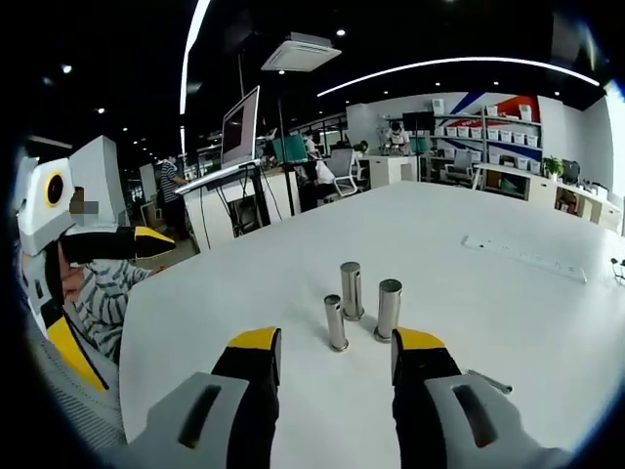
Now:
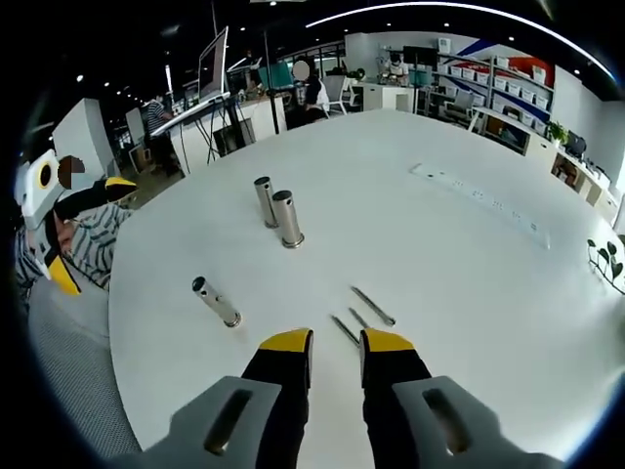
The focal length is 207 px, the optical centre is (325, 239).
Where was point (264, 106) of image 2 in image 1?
[278, 180]
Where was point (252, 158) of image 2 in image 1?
[291, 235]
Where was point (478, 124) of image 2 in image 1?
[479, 181]
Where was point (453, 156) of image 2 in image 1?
[487, 222]
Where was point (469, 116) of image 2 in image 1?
[469, 175]
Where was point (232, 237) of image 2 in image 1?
[301, 332]
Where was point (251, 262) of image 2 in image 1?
[339, 364]
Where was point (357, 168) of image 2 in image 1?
[414, 247]
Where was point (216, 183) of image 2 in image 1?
[254, 260]
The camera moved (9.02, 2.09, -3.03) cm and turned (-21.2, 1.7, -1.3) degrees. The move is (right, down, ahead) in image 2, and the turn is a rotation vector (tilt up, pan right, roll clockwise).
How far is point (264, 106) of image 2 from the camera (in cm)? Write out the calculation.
Match in image 1: (278, 180)
Lens distortion: too large to triangulate
Depth: about 162.9 cm
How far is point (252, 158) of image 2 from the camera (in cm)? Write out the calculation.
Match in image 1: (291, 235)
Lens distortion: too large to triangulate
Depth: about 45.7 cm
